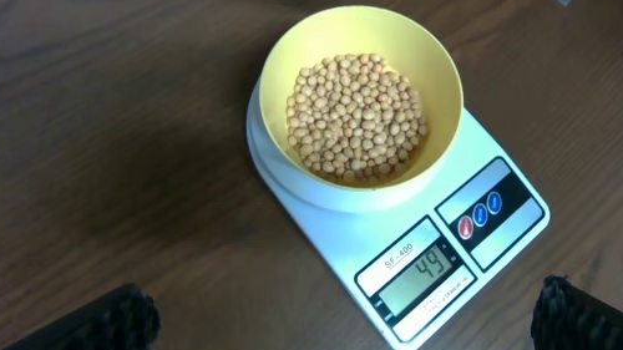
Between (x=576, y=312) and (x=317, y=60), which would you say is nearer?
(x=576, y=312)

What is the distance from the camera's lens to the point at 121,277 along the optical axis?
28.3 cm

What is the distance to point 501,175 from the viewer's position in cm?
28.4

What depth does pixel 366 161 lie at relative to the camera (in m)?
0.258

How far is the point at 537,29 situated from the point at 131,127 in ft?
1.169

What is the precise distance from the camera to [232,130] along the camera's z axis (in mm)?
315

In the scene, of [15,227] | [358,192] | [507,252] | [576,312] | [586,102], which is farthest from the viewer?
[586,102]

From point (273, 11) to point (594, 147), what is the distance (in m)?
0.294

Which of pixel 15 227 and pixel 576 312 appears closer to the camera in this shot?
pixel 576 312

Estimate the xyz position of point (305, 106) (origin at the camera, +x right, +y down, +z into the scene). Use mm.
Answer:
(-3, -45, 269)

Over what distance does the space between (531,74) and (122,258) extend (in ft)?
1.157

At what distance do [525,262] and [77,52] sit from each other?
382 millimetres

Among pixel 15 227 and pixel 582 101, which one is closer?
pixel 15 227

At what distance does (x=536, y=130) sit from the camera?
0.318m

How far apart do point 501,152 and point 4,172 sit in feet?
1.176

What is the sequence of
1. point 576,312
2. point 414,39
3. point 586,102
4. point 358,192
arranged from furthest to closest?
point 586,102, point 414,39, point 358,192, point 576,312

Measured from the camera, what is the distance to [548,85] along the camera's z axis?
0.330m

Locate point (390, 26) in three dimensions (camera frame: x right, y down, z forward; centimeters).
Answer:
(5.2, -9.6, 25.6)

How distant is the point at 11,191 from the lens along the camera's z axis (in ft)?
0.986

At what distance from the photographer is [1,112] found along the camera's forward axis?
0.319 meters

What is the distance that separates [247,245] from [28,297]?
14.2 centimetres

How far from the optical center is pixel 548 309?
9.2cm

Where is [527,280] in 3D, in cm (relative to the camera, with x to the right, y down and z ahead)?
(15.7, 7.7, 28.1)
